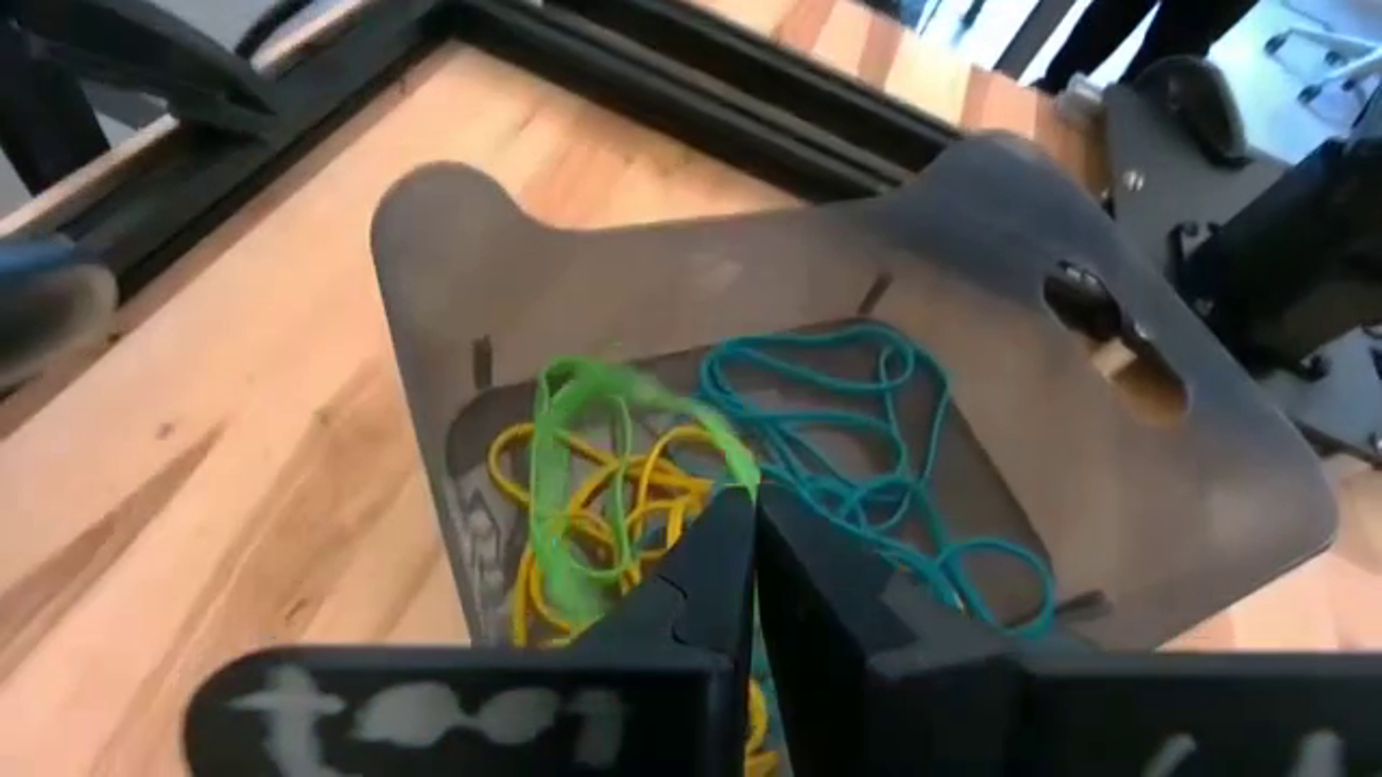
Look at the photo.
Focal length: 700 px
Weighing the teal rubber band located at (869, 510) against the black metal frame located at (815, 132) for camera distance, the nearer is the teal rubber band.
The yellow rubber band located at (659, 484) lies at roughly 20 centimetres from the camera.
